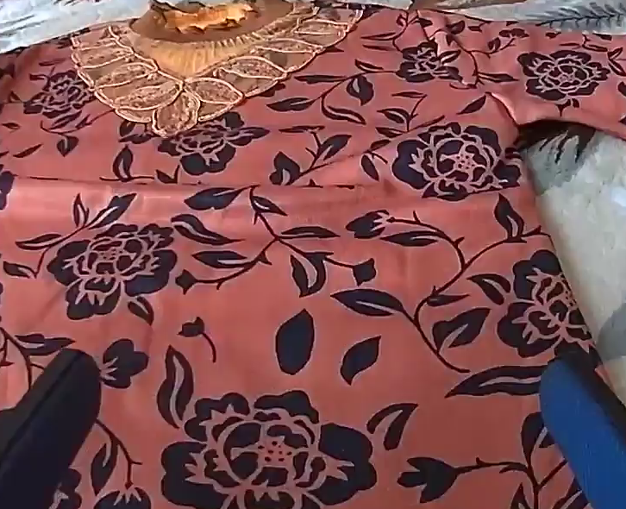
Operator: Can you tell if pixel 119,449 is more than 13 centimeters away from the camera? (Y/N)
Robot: Y
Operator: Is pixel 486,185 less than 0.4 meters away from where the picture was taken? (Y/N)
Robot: Y
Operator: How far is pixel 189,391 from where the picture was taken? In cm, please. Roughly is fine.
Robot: about 22 centimeters
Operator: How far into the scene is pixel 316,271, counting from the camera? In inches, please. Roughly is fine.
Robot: about 10 inches
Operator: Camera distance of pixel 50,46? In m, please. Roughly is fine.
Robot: about 0.47 meters
